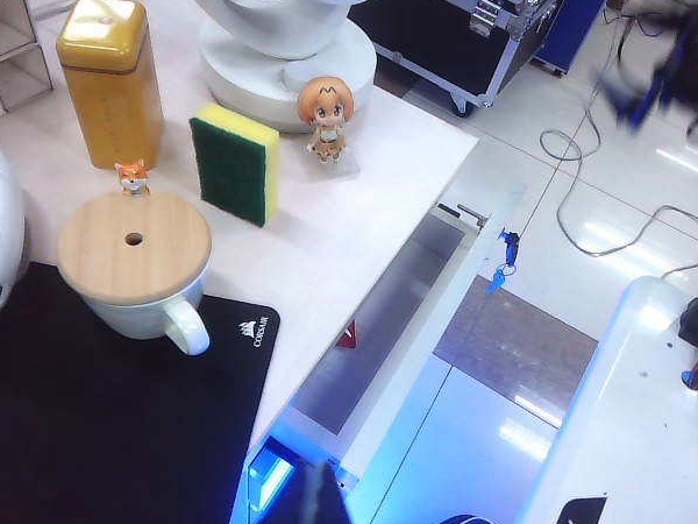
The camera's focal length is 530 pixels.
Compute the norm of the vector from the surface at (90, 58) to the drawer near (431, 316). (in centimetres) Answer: The straight-line distance between the surface at (90, 58) and the drawer near (431, 316) is 37.8 centimeters.
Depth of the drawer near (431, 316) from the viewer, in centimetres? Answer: The camera sees the drawer near (431, 316) at a depth of 52.5 centimeters.
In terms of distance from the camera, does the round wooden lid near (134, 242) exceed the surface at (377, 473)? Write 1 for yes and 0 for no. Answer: 0
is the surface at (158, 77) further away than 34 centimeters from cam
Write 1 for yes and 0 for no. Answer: 1
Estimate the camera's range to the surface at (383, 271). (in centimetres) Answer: The range from the camera to the surface at (383, 271) is 51.7 centimeters.
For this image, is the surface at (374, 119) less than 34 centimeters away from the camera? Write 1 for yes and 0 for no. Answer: 0
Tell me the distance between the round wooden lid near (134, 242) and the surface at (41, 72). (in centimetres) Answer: A straight line from the round wooden lid near (134, 242) to the surface at (41, 72) would be 30.6 centimeters long.
